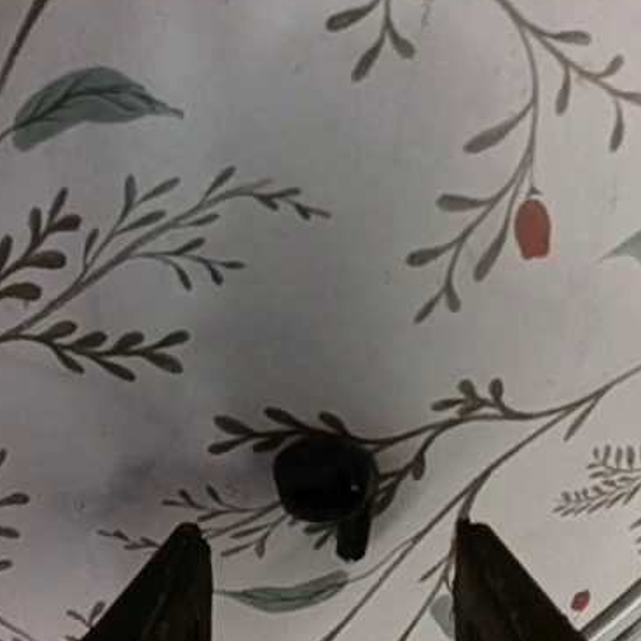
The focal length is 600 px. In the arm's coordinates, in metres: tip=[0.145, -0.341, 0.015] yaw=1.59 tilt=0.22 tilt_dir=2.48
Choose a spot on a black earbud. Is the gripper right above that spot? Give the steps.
Black earbud: pixel (327, 475)
Where the gripper would land: (329, 524)
Offset right in the image ≈ -0.001 m
Offset up in the image ≈ 0.010 m
Image right, in the arm's axes = (cos(yaw), sin(yaw)) = (cos(1.59), sin(1.59)) = (-0.019, 1.000)
Image up, in the arm's axes = (-sin(yaw), cos(yaw)) = (-1.000, -0.019)
Move = offset right × image right + offset up × image up = -0.001 × (-0.019, 1.000) + 0.010 × (-1.000, -0.019) = (-0.010, -0.001) m
Goal = tip + move = (0.145, -0.341) + (-0.010, -0.001) = (0.135, -0.342) m
Distance to move = √((-0.010)² + (-0.001)²) = 0.010 m
Lined up (within 0.02 m)? 0.010 < 0.02, so yes
